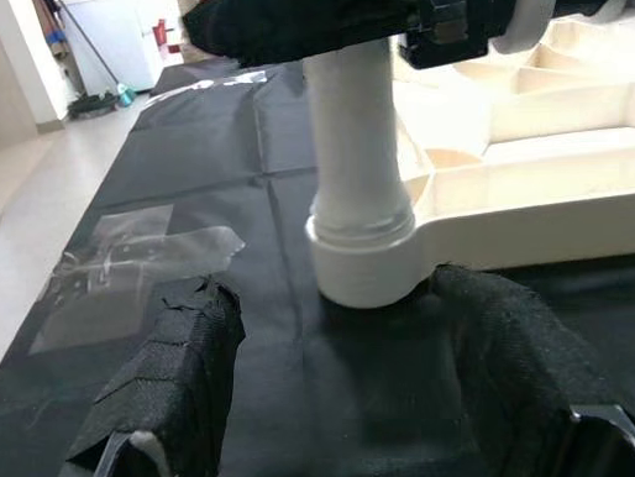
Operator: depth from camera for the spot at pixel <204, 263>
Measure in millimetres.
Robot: 295 mm
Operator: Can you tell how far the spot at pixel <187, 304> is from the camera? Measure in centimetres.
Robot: 8.7 cm
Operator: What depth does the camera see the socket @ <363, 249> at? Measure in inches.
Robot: 9.3 in
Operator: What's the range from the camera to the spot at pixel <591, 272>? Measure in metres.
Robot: 0.242 m
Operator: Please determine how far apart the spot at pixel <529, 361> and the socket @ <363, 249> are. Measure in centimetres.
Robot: 16.7 cm
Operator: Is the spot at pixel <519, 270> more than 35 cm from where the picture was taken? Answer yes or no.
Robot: no
